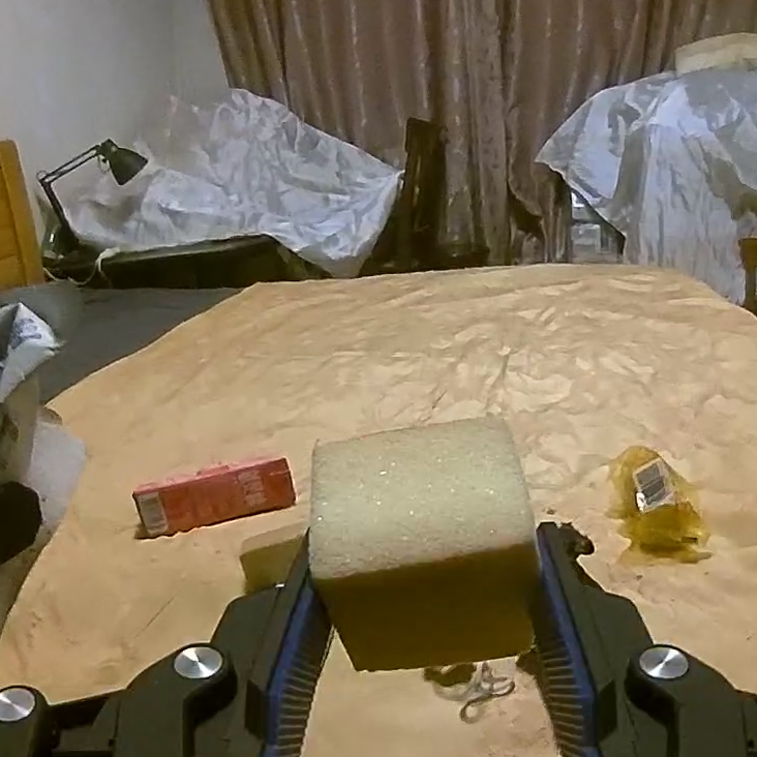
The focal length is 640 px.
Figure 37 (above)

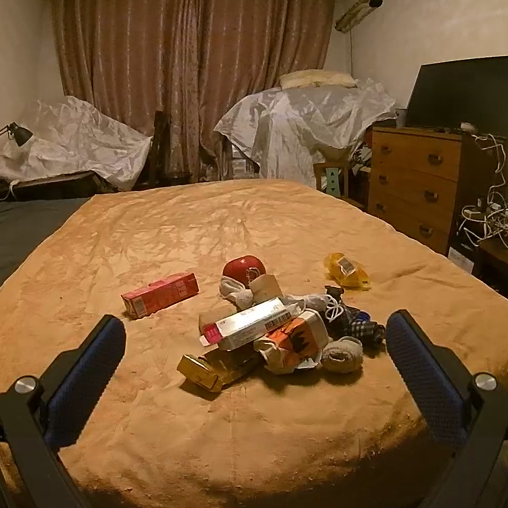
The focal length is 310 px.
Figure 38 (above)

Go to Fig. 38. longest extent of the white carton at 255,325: 12.2 cm
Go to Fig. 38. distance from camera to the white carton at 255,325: 36.3 cm
